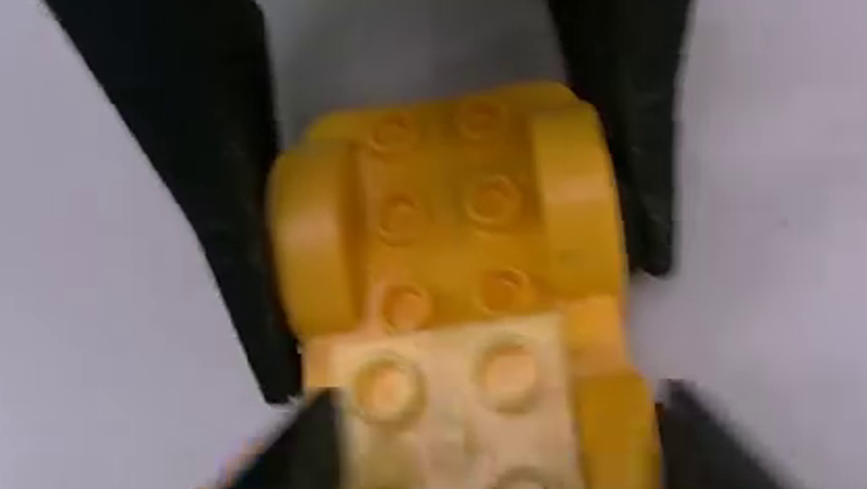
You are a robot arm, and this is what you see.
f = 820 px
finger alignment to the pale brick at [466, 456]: left by 5mm / down by 9mm
